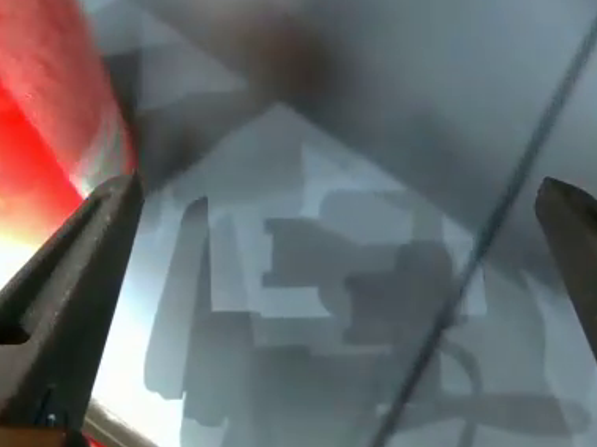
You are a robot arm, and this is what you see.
How far is point (260, 419) from where the picture was taken? A rough figure will do.
17 cm
Is point (496, 33) located more distant from the camera compared to point (303, 386)?
yes
how much deeper in the frame is point (219, 85) than point (134, 405)
A rough figure will do.
4 cm
please estimate depth for point (399, 65)
A rough figure will do.
23 cm
Please report the distance between the lens and point (553, 430). A rough figure will do.
19 cm
What is the distance between point (219, 85) and point (553, 430), measured point to point? A rough figure will do.
19 cm
